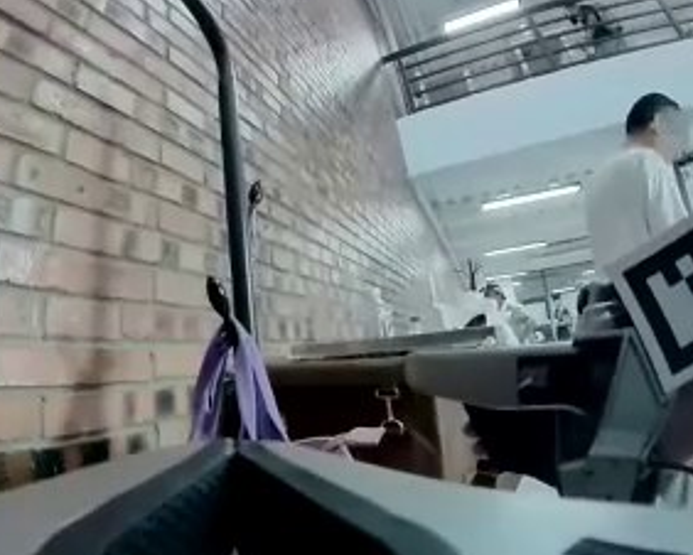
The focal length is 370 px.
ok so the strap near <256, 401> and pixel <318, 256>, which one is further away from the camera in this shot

pixel <318, 256>

